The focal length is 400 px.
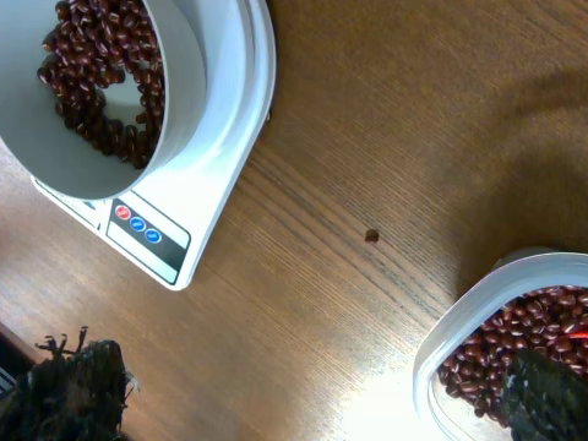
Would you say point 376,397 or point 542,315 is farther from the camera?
point 376,397

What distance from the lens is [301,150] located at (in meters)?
0.246

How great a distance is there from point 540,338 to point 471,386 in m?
0.042

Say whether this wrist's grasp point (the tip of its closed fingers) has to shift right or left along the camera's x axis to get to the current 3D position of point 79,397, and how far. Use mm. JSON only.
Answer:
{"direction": "left", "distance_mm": 48}

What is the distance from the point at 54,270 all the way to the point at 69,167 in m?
0.191

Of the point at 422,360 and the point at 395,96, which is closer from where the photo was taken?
the point at 422,360

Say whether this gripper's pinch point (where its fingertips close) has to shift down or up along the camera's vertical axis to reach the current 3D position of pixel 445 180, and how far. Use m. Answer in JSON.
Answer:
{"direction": "up", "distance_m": 0.057}

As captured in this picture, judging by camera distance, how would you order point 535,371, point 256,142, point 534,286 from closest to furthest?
point 535,371
point 534,286
point 256,142

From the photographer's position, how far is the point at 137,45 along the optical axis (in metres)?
0.212

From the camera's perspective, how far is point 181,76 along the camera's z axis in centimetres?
18.3

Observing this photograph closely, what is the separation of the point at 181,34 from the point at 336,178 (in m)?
0.113

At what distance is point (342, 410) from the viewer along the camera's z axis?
0.978 feet

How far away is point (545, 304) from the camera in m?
0.169

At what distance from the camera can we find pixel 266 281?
28.7 cm

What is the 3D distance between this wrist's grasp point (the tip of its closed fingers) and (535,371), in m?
0.047

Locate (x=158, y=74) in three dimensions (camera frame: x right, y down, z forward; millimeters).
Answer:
(-71, -78, 215)

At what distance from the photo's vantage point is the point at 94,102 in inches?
9.30

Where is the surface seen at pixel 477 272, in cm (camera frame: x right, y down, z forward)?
(10.8, 3.1, 22.7)

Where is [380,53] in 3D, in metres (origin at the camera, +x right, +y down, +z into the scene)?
(0.047, -0.091, 0.212)

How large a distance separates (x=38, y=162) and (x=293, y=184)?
0.141m

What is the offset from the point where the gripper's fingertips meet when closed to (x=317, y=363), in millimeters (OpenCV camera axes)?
(12, 71, 198)

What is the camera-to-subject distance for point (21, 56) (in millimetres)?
224

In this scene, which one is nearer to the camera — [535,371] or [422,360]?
[535,371]

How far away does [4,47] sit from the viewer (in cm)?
21.6

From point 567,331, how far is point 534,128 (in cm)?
10.0

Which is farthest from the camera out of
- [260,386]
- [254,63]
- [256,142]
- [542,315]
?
[260,386]
